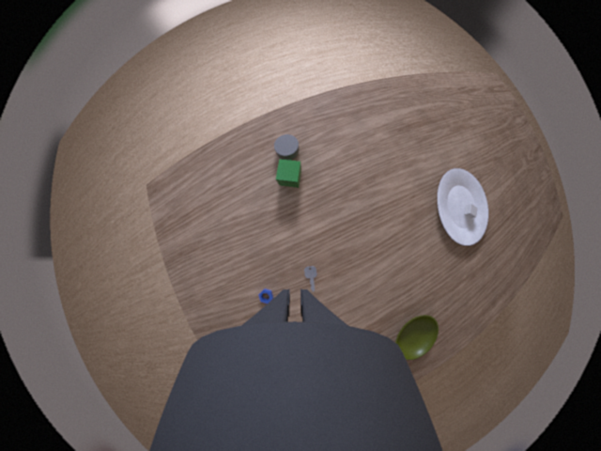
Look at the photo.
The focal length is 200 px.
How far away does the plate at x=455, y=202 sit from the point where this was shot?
37.5 cm

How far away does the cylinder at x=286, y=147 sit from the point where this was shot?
38.5 cm

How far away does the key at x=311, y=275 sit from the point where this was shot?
38.2 cm

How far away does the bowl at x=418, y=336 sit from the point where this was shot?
35.2 cm

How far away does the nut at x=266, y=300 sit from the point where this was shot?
37.7 cm

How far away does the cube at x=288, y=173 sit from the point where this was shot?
36.4 cm

